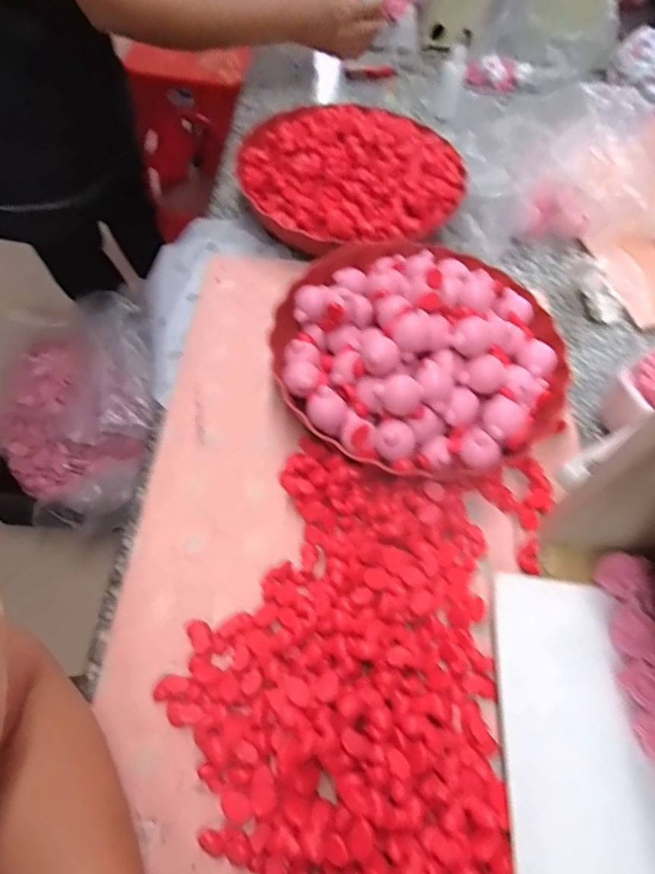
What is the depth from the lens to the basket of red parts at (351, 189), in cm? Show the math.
Edges: (240, 192), (461, 159)
Physical span across the line of sight: about 23.3 cm
Apparent span = sqrt((461 - 240)^2 + (192 - 159)^2) = 223 px
Focal length: about 540 px
Depth = focal length * physical span / apparent span = 540 * 23.3 / 223 = 56.4 cm
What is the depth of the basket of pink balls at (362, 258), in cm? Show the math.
Edges: (271, 365), (569, 365)
Physical span across the line of sight: about 24.6 cm
Apparent span = 569 - 271 = 298 px
Depth = focal length * physical span / apparent span = 540 * 24.6 / 298 = 44.6 cm
